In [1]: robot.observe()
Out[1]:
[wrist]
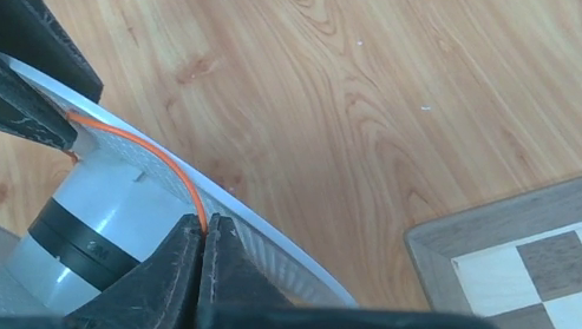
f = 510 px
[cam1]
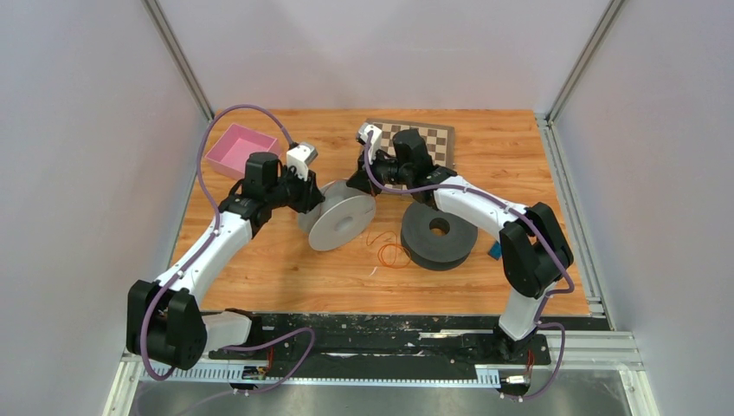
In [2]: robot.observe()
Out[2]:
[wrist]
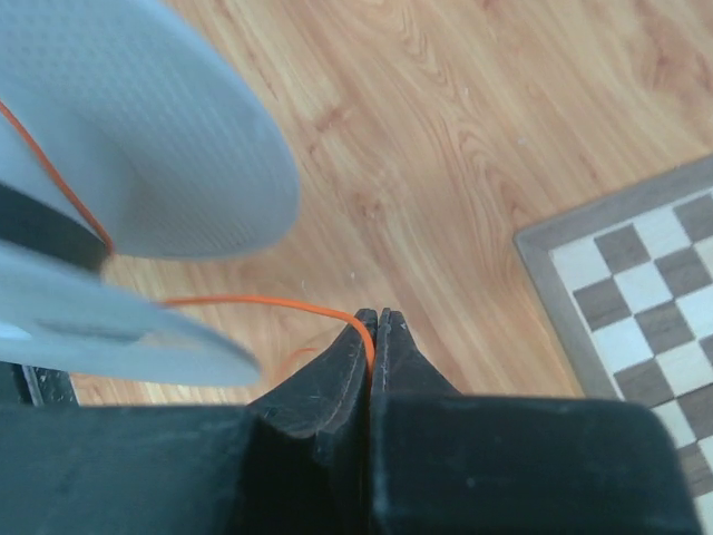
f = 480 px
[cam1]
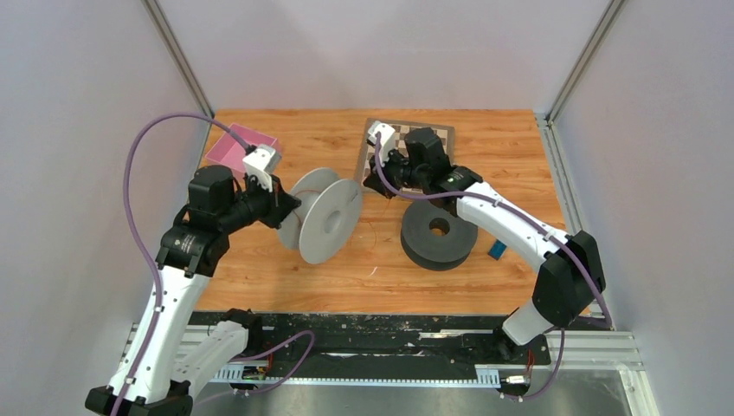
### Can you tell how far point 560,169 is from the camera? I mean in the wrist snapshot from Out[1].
About 321 millimeters.

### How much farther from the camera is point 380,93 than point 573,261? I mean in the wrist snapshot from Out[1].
About 67 millimeters.

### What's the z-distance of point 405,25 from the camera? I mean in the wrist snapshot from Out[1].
About 363 millimeters.

